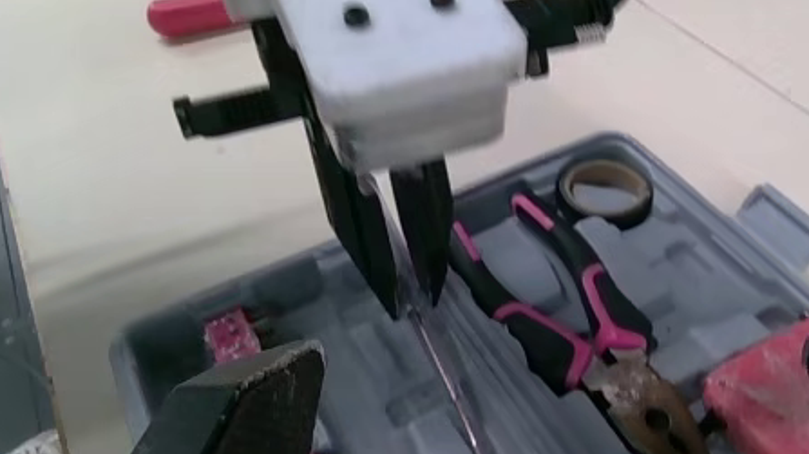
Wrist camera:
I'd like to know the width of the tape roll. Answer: 4.5 cm
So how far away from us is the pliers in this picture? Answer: 26.4 cm
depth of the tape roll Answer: 34.3 cm
